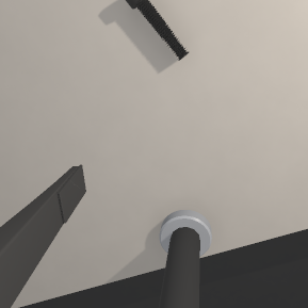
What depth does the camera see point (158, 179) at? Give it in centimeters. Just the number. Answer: 49.0
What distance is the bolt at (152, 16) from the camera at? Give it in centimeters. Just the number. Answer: 36.2
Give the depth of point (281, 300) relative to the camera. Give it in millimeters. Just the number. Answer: 1351
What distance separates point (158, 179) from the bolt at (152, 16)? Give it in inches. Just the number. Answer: 10.1
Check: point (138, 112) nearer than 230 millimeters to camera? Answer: no
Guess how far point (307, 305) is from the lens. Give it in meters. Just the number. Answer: 1.341
